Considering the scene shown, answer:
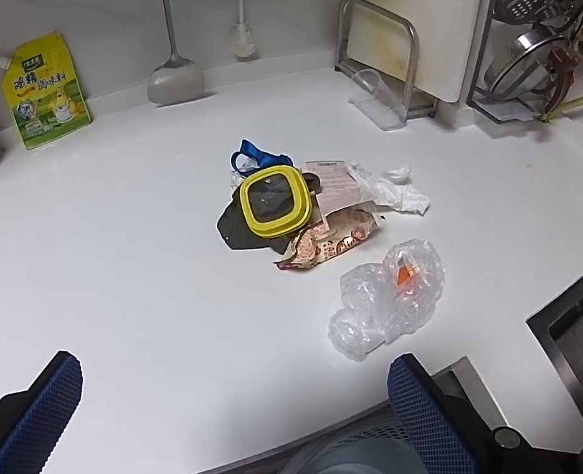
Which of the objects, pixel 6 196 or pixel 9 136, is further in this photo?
pixel 9 136

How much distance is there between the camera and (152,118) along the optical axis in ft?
1.920

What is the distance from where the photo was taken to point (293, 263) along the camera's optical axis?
381mm

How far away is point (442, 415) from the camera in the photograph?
3.23 inches

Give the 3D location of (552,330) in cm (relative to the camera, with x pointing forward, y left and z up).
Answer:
(35.7, -30.7, -10.2)

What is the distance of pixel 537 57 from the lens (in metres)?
0.437

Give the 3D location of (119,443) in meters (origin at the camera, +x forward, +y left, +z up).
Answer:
(0.258, 0.137, -0.172)

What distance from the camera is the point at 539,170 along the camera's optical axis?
0.557 metres

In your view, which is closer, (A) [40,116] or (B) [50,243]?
(B) [50,243]

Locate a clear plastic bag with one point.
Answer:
(388, 308)

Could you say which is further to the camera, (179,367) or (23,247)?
(23,247)

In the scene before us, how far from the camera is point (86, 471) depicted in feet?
0.774

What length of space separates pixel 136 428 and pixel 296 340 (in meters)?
0.162

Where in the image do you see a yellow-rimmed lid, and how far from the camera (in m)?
(274, 200), 0.389 m

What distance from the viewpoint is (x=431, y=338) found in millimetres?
346

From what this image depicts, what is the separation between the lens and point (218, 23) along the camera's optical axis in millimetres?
579

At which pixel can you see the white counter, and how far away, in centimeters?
(111,237), 40.6 centimeters

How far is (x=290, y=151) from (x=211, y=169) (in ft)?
0.376

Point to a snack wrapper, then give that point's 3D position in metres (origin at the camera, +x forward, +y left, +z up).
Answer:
(329,240), at (0.397, -0.039, -0.003)

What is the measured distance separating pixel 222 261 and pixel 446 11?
46.4cm

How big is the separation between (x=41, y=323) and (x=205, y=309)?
0.578ft
